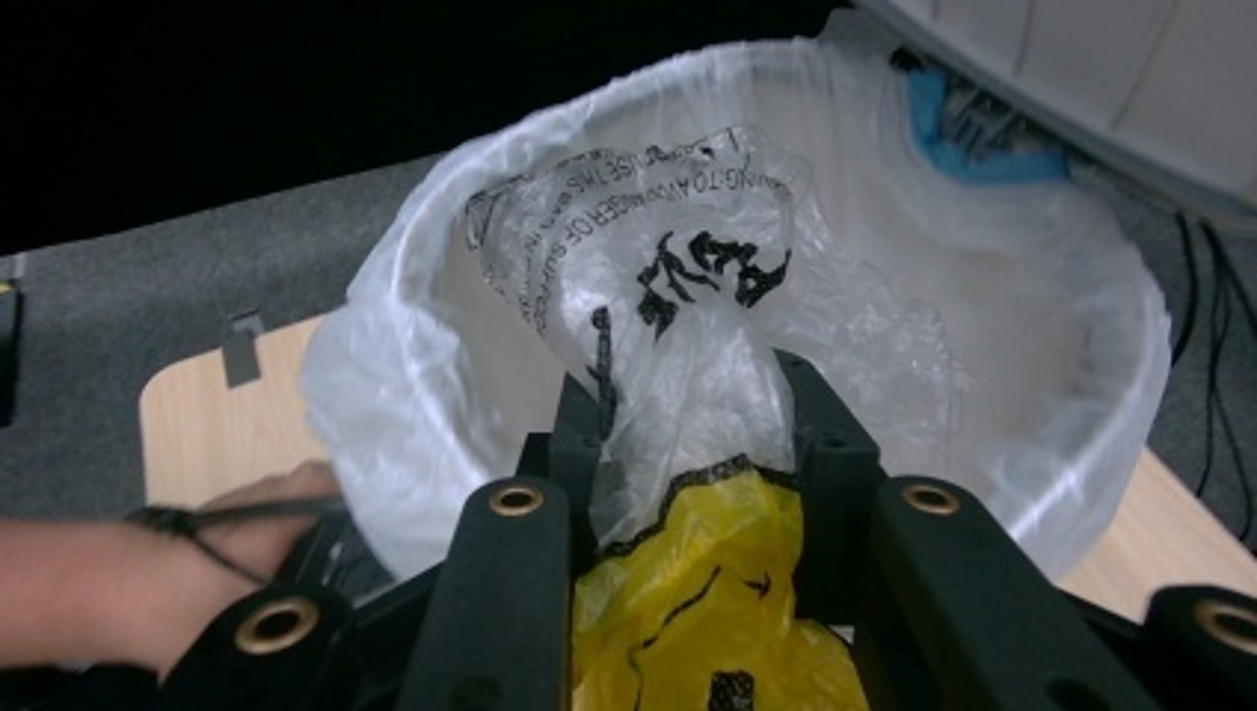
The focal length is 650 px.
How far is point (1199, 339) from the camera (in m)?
1.25
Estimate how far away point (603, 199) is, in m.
0.11
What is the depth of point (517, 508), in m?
0.08
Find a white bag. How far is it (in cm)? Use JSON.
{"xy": [967, 303], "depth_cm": 23.4}
